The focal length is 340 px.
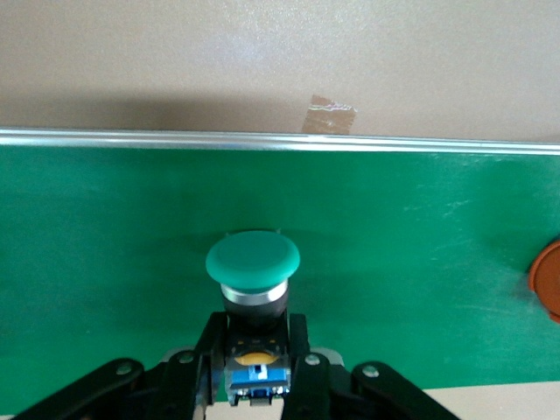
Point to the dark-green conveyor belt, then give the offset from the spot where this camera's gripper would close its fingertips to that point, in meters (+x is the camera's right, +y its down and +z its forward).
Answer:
(106, 227), offset (-0.065, -0.053, -0.018)

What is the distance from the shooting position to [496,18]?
0.192 m

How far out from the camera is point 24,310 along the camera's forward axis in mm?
158

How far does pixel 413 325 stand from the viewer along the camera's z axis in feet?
0.612

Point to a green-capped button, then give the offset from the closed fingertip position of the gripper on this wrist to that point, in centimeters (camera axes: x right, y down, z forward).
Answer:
[252,259], offset (-0.1, -4.1, -3.2)

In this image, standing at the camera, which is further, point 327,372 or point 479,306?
point 479,306

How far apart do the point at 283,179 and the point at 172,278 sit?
7.0 cm

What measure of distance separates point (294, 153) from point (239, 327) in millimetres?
75

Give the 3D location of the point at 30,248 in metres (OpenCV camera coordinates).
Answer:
(-0.110, 0.016, 0.146)

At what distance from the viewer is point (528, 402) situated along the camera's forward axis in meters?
0.341

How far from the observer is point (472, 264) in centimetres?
17.4

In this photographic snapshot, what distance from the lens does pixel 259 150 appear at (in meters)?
0.139

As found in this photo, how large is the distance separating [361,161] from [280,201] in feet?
0.129

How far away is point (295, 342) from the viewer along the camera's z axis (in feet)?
0.430

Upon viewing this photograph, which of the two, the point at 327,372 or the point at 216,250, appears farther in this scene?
the point at 216,250

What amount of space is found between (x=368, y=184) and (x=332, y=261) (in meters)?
0.041

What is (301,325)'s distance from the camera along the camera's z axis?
0.472ft

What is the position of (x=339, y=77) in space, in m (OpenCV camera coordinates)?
(0.034, -0.078, 0.197)

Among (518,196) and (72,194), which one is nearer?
(72,194)
